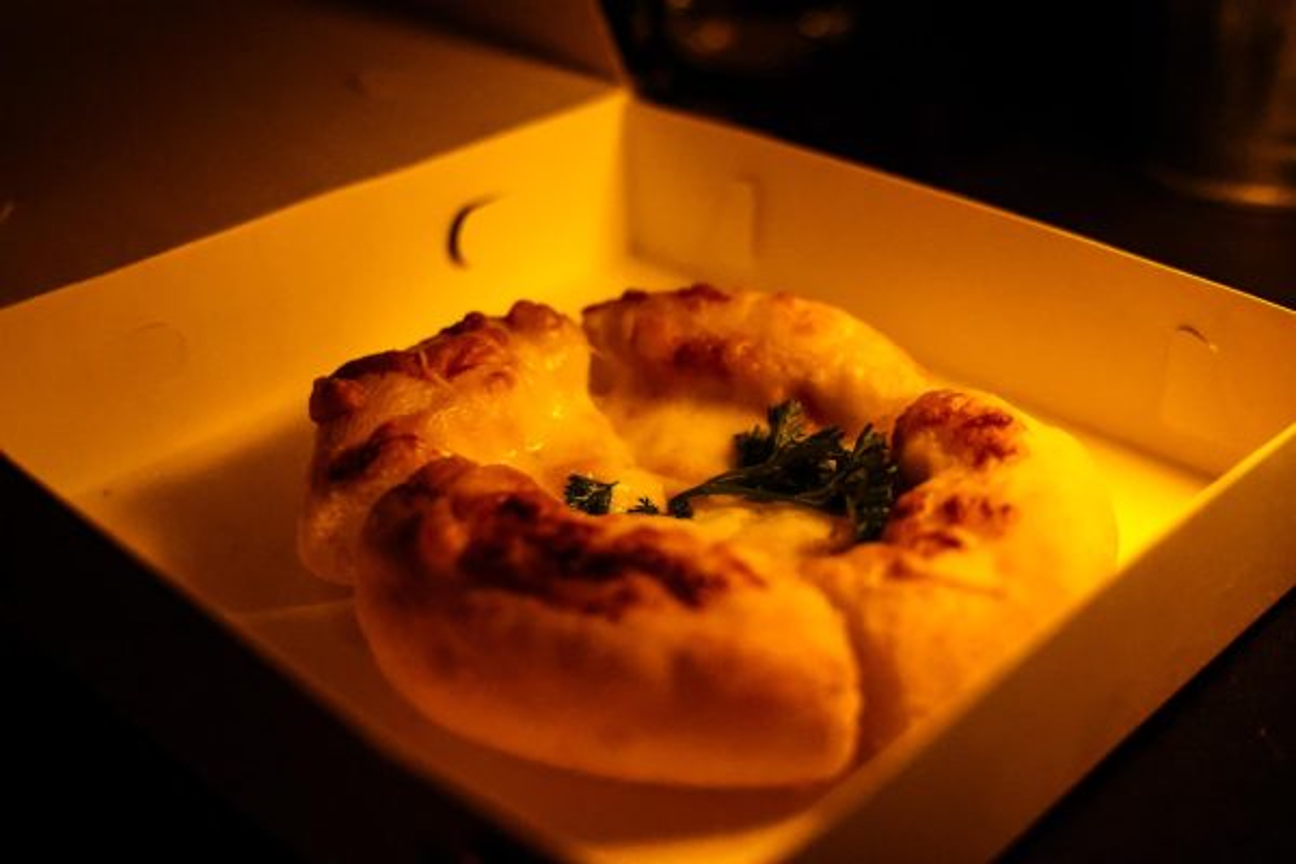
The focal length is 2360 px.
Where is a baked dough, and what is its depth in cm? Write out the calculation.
Pixel: (707, 584)
Endpoints: (305, 506), (1109, 564)
Size in pixels = sqrt((1109 - 305)^2 + (564 - 506)^2) = 806 px
Actual size: about 15.7 cm
Distance = focal length * actual size / size in pixels = 2360 * 15.7 / 806 = 46.0 cm
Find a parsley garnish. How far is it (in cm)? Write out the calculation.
Pixel: (787, 474)
Endpoints: (567, 487), (895, 469)
Size in pixels = sqrt((895 - 567)^2 + (487 - 469)^2) = 328 px
Actual size: about 7.0 cm
Distance = focal length * actual size / size in pixels = 2360 * 7.0 / 328 = 50.4 cm
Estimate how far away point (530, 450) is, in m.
0.520
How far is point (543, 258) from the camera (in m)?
0.654
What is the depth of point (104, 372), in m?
0.563
